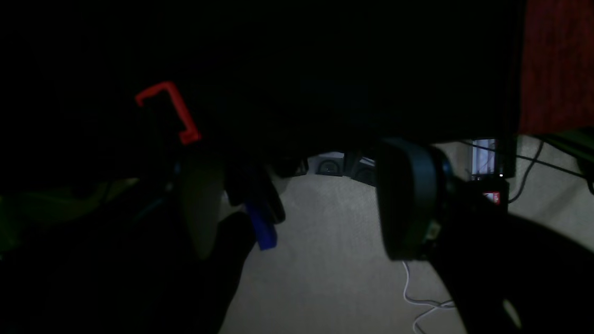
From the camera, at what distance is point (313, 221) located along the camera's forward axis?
3.775 feet

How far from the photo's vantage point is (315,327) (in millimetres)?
1356

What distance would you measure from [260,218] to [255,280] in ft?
3.93

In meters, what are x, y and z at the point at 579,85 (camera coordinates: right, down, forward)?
(0.148, -0.043, 0.145)

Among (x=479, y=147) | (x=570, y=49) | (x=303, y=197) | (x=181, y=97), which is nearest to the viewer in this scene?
(x=570, y=49)

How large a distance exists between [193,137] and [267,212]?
10.0cm

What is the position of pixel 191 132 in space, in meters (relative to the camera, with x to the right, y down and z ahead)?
(-0.072, -0.023, 0.199)

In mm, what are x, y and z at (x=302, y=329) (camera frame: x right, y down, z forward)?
(28, 792, 1378)

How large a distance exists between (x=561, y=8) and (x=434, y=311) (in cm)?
131.6

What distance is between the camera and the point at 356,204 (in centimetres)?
107.7

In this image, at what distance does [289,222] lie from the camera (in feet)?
3.88

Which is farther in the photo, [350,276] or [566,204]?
[350,276]

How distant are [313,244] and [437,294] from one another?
0.55 meters

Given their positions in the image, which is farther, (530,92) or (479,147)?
(479,147)

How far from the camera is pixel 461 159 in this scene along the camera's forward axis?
88.4 cm

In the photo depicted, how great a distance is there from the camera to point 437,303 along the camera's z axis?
3.800 feet

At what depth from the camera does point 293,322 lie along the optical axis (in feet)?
4.51

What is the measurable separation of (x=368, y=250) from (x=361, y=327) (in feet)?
1.42

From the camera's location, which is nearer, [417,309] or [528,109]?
[528,109]

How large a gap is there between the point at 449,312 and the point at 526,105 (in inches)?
50.91

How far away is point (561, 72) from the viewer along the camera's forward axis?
14.6cm

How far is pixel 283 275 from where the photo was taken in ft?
4.23

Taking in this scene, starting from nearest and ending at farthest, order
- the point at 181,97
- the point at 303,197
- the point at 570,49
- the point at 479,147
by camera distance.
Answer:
the point at 570,49 → the point at 181,97 → the point at 479,147 → the point at 303,197
